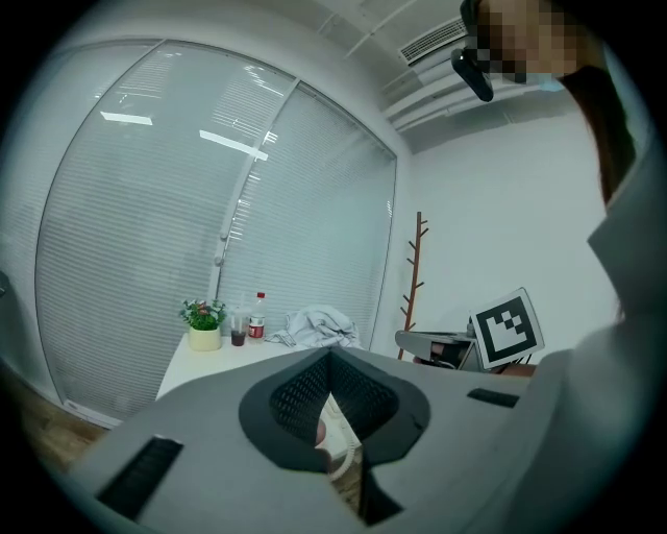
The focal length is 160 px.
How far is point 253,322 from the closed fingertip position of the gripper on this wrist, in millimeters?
620

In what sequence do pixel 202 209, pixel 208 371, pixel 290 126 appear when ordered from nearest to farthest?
pixel 208 371, pixel 202 209, pixel 290 126

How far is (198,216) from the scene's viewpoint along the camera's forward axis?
1.723 ft

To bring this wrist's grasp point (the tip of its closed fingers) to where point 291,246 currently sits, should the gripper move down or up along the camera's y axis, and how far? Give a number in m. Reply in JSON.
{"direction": "up", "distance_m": 0.157}

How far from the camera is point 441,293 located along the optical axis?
1.04 metres

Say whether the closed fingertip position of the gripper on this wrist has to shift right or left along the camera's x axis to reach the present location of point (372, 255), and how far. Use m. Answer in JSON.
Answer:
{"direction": "right", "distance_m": 0.281}

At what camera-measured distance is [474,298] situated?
858 mm

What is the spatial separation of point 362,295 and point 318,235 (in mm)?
528

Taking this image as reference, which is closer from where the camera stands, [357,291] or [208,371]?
[208,371]

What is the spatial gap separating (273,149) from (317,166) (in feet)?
0.89

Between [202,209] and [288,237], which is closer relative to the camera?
[202,209]

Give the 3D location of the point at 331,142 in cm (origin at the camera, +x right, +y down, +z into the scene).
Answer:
(-1.0, -83.6, 89.2)

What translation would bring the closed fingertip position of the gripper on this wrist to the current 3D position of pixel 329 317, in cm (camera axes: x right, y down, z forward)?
(-2.5, 19.2, 62.8)

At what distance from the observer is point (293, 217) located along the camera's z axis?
2.562 feet

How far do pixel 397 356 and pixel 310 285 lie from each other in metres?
1.03

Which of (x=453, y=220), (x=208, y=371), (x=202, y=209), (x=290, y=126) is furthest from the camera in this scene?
(x=453, y=220)

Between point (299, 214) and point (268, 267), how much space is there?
12.67 inches

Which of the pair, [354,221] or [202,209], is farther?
[354,221]

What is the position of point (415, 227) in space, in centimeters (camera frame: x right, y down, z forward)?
(76.4, -36.5, 134.9)

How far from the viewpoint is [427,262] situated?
1170 millimetres

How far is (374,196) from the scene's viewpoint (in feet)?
3.73

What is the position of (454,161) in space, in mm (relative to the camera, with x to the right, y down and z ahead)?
(1135, -991, 1086)

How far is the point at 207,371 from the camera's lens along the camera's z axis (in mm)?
337

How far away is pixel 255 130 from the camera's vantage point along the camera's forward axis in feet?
2.01

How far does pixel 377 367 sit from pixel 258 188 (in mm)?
828

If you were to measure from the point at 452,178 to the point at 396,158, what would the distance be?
1.840ft

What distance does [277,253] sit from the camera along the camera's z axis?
0.74m
